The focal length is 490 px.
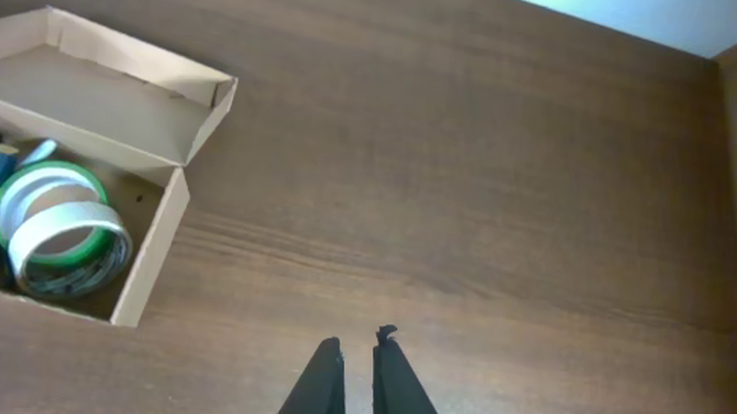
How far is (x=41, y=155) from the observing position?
426 mm

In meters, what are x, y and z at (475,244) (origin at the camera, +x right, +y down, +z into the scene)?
(0.123, 0.043, 0.574)

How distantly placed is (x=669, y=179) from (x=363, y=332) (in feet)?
1.582

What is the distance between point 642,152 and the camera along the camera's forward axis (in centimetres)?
67.9

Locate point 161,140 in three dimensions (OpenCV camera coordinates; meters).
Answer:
(-0.182, -0.059, 0.426)

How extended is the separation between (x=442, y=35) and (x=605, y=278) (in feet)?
1.209

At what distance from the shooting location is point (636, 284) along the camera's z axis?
0.622 metres

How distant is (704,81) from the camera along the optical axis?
0.749 metres

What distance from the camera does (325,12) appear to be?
598mm

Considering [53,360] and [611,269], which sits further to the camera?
[611,269]

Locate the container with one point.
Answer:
(156,263)

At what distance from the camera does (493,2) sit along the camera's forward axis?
0.675 metres

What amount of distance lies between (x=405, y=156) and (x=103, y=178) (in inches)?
12.68

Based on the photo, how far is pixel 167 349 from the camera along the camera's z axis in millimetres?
462

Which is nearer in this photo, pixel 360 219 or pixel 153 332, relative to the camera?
pixel 153 332

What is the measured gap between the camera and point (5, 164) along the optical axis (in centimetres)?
40.1

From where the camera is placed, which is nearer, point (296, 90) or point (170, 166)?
point (170, 166)

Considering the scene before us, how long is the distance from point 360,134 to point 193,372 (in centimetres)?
30.3
